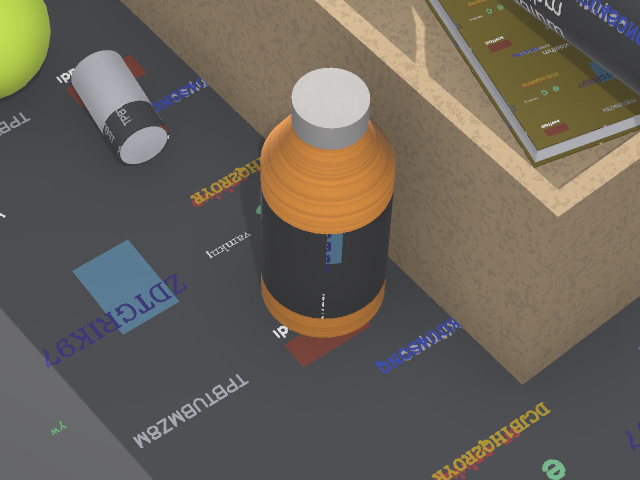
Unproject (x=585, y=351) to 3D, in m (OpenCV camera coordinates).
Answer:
(0.113, 0.048, 0.805)

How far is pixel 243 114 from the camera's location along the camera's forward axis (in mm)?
873

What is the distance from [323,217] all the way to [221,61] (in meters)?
0.152

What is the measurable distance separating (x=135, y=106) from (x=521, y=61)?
0.594 feet

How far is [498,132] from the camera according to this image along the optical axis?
0.870m

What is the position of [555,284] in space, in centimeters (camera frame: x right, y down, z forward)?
(9.3, 1.8, 74.2)

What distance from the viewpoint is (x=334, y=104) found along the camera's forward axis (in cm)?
71.6

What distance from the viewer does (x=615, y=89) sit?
0.869m

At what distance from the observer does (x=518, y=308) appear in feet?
2.496

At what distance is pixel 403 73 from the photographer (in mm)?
736

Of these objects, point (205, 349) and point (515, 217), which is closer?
point (515, 217)

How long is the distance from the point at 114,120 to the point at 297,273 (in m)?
0.129

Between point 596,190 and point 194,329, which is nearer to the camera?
point 596,190

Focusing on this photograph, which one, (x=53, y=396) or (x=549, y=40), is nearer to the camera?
(x=53, y=396)

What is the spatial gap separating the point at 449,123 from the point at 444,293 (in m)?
0.107

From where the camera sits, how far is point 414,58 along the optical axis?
2.936 feet

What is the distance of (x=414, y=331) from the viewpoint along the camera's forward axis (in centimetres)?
80.9
